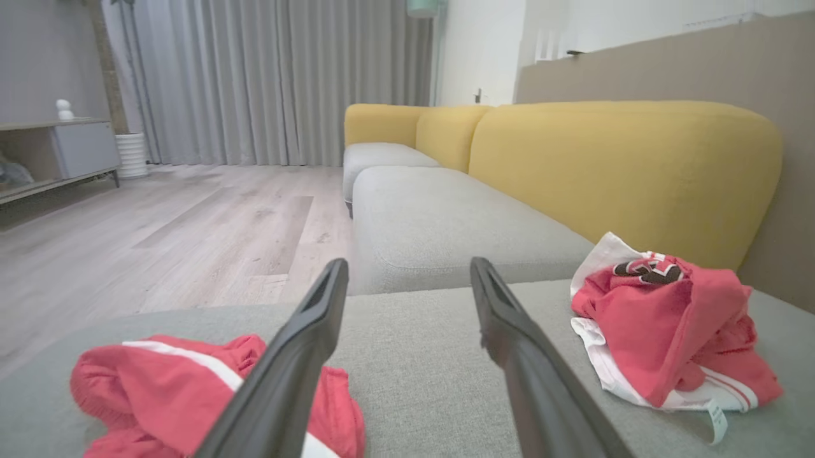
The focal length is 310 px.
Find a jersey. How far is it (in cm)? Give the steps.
Pixel: (668, 325)
Edge pixels: (643, 406), (710, 269)
Span in pixels = sqrt((710 - 643)^2 + (406 - 269)^2) = 153 px
True span: about 13.2 cm
Distance = focal length * true span / span in pixels = 310 * 13.2 / 153 = 26.7 cm
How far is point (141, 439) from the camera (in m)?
0.202
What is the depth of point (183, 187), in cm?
233.8
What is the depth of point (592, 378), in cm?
28.8
